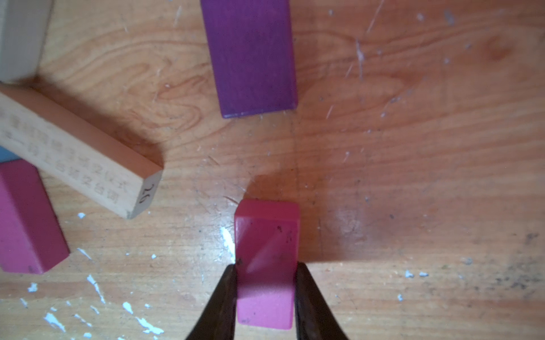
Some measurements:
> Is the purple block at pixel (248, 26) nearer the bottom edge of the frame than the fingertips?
No.
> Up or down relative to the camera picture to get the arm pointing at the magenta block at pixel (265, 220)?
Looks like up.
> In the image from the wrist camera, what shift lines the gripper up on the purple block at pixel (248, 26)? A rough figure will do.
Shift 0.01 m to the left and 0.10 m up.
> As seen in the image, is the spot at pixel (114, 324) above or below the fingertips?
In the image, the spot at pixel (114, 324) is below the fingertips.
